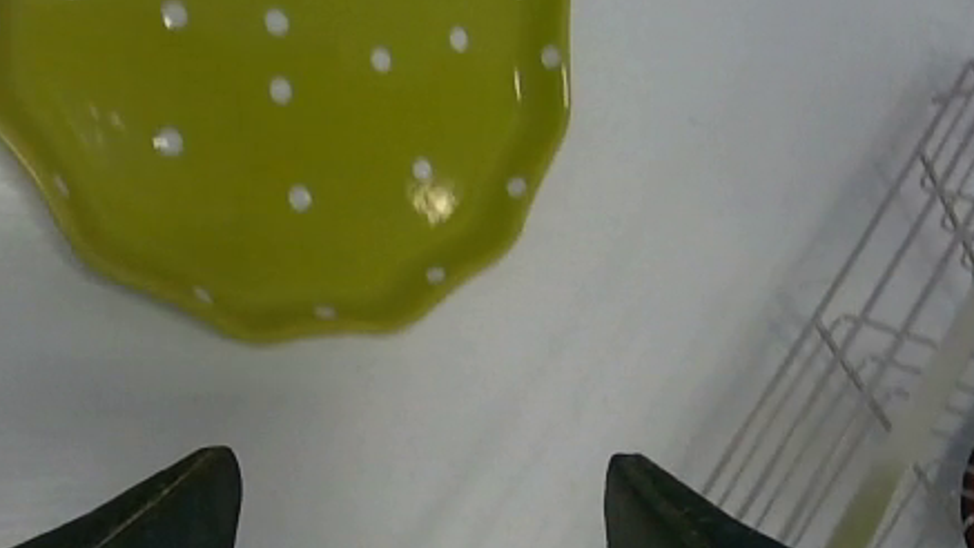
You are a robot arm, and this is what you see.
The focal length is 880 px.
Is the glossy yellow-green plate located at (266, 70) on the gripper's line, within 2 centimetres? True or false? False
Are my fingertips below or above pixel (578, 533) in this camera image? Above
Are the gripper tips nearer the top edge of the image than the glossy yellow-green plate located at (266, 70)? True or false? False
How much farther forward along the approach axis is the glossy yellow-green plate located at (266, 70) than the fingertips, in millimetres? 162 millimetres
